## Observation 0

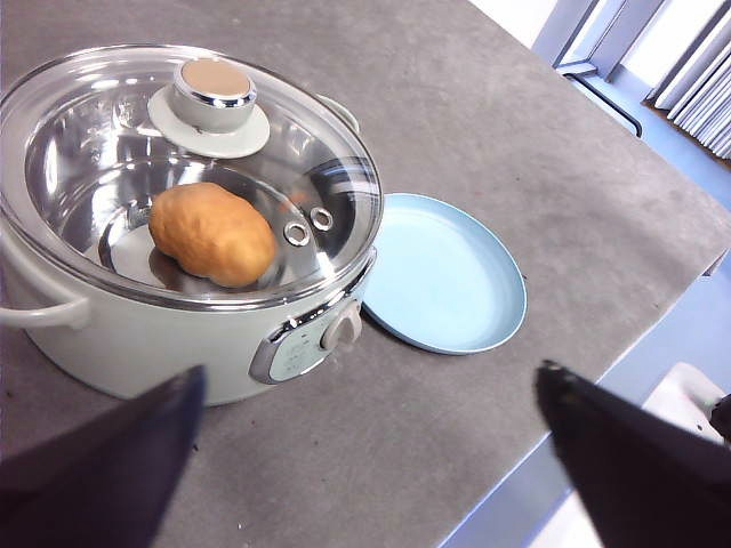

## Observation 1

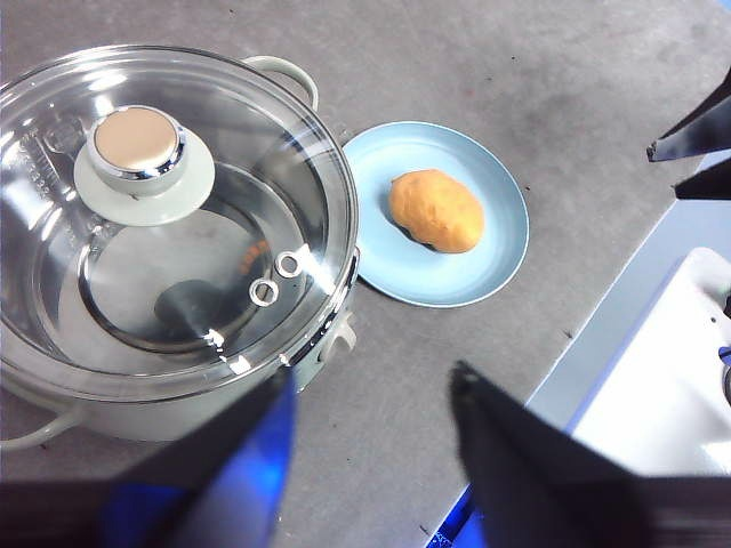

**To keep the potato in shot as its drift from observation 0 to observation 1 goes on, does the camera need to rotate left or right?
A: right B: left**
A: right

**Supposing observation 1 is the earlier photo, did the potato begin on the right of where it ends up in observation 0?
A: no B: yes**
B: yes

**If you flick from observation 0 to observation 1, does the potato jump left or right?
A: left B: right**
B: right

